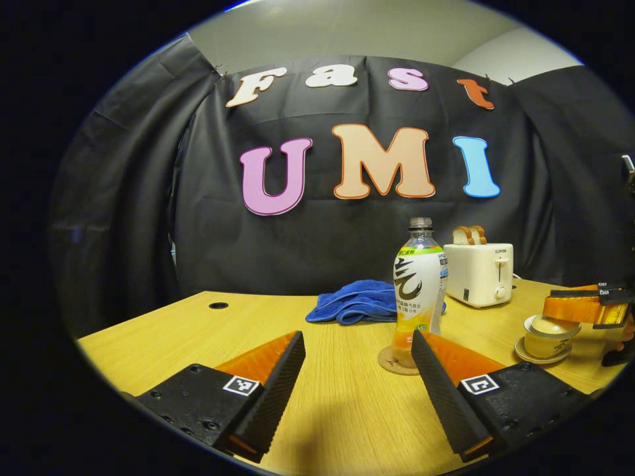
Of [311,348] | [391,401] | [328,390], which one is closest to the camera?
[391,401]

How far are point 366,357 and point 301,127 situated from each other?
90.6cm

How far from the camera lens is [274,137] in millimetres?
813

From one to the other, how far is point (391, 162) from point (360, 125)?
8.68 inches

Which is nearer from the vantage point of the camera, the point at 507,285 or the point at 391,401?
the point at 391,401

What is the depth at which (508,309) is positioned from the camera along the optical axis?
0.322 meters

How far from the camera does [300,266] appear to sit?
2.596 ft

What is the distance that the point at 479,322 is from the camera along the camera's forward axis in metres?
0.307

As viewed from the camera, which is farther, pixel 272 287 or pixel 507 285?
pixel 272 287

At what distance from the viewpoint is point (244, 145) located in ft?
2.795

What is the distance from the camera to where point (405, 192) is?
2.345 ft

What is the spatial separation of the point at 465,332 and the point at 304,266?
600 mm

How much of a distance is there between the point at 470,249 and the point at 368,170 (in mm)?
479

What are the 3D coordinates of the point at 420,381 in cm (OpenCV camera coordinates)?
(11.3, 20.0, 17.7)

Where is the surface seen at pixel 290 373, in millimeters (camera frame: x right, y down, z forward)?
(-21, 92, 104)

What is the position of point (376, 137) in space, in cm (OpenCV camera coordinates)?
(21.0, -44.9, 72.0)

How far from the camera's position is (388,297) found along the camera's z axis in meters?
0.432

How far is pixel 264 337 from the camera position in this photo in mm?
362

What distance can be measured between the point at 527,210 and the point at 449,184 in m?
0.420

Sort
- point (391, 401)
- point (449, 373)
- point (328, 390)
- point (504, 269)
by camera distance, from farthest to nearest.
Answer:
point (504, 269) > point (328, 390) > point (391, 401) > point (449, 373)

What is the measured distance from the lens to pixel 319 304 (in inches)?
19.58

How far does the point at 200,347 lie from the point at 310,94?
1099mm
